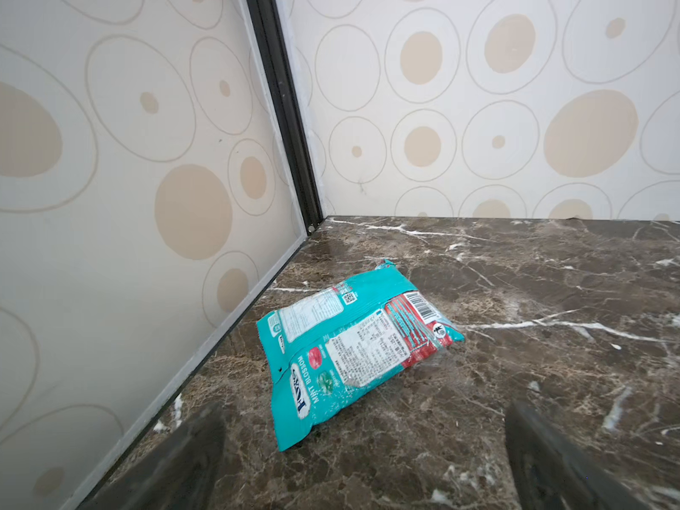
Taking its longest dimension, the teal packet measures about 151 mm.
